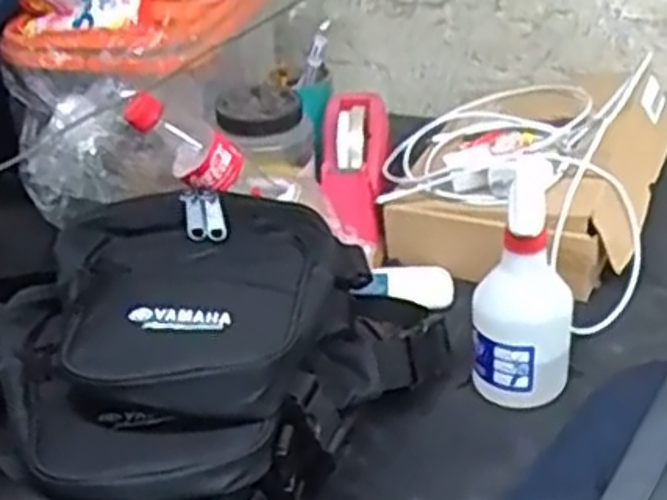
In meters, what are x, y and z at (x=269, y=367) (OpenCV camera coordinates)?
(-0.037, 0.070, 0.556)

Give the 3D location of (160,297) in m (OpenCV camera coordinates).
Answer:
(-0.114, 0.033, 0.633)

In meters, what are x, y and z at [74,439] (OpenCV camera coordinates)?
(-0.156, 0.115, 0.569)

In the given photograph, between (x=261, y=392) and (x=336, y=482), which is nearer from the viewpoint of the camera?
(x=261, y=392)

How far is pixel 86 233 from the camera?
71.3 centimetres

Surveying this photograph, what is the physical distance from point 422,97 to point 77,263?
0.726 m

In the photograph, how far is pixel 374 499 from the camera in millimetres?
687

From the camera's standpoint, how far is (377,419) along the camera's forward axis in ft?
2.508

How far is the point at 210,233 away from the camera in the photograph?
29.04 inches

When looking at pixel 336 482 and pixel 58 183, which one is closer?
pixel 336 482

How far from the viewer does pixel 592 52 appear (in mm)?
1189

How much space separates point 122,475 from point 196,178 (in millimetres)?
370

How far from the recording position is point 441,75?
1286mm

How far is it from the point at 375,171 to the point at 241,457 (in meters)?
0.484

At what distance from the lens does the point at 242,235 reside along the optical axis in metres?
0.736

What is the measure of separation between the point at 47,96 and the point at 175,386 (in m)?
0.499

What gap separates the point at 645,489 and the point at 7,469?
397mm

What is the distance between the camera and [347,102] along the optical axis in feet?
3.412

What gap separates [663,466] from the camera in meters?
0.592

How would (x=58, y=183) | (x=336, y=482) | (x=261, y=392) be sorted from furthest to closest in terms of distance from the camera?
(x=58, y=183) → (x=336, y=482) → (x=261, y=392)

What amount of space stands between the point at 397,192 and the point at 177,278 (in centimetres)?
31.8

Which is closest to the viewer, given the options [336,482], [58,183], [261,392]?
[261,392]
